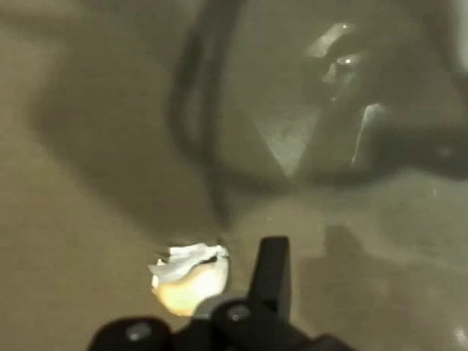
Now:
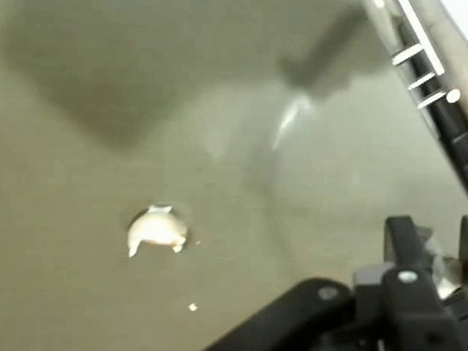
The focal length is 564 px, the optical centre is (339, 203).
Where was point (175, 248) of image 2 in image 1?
out of view
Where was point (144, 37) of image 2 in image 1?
[255, 73]
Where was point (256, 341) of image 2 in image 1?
on the gripper
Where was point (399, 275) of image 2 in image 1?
on the gripper
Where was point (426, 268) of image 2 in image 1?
on the gripper
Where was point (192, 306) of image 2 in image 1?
out of view
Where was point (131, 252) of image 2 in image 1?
out of view
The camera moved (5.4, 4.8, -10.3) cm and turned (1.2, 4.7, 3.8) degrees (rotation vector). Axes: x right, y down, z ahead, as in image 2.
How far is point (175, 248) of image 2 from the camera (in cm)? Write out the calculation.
In image 1: out of view, so can't triangulate
Estimated depth ≈ 35.0 cm
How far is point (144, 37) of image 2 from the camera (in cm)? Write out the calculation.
In image 1: (255, 73)
Lens distortion: small
Corrected for the turn = (255, 73) rotated by (-1.2, -4.7, -3.8) degrees = (199, 91)
Parallax in x = 199 - 144 = 55 px
Pixels from centre = 199 - 339 = -140 px
Depth = (focal length × move right - pixels from centre × move ahead) / parallax = (564 × 5.4 - (-140) × (-10.3)) / 55 = (3045.6 - 1442) / 55 = 1603.6 / 55 = 29.2 cm
